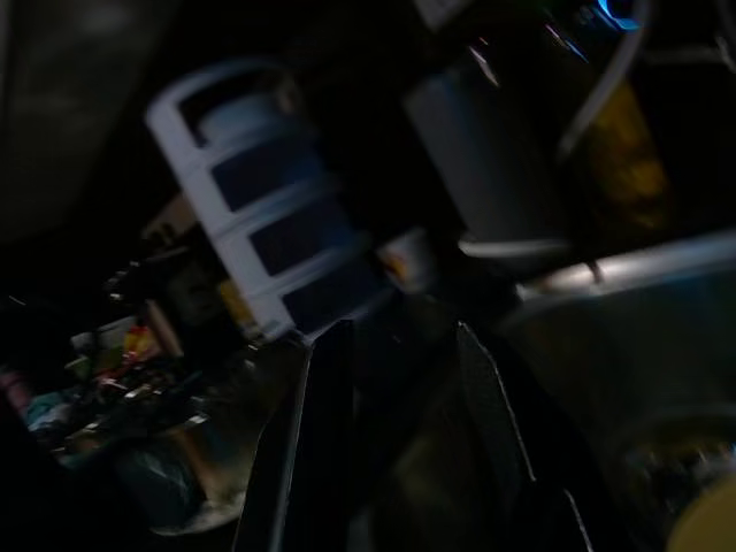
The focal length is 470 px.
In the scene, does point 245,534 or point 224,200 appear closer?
point 245,534

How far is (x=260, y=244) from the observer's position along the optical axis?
666 millimetres

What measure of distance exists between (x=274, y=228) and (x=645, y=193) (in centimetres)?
46.6

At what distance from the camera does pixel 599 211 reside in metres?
0.529

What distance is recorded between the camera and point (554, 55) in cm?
48.1

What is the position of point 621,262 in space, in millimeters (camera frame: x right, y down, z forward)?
(256, -9, 462)

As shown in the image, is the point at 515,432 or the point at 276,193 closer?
the point at 515,432

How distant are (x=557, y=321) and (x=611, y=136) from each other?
0.661ft

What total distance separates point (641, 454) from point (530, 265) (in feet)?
0.700

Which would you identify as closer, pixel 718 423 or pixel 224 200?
pixel 718 423

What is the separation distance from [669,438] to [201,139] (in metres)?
0.655

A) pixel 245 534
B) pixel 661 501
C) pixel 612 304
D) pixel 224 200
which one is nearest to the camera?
pixel 245 534

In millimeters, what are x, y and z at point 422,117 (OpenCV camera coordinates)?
(62, -170, 510)

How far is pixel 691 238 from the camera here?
1.367 feet

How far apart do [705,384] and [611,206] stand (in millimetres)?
205

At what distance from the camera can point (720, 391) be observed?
16.80 inches

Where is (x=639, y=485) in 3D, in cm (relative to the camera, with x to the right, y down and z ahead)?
(24.1, 18.9, 40.4)

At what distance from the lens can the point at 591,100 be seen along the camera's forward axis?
43.7 centimetres

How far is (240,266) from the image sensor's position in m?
0.672

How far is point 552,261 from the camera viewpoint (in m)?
0.520

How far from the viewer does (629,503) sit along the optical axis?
0.399 m

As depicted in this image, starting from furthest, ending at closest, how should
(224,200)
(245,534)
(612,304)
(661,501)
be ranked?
(224,200) > (612,304) > (661,501) > (245,534)

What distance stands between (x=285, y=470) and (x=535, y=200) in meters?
0.495
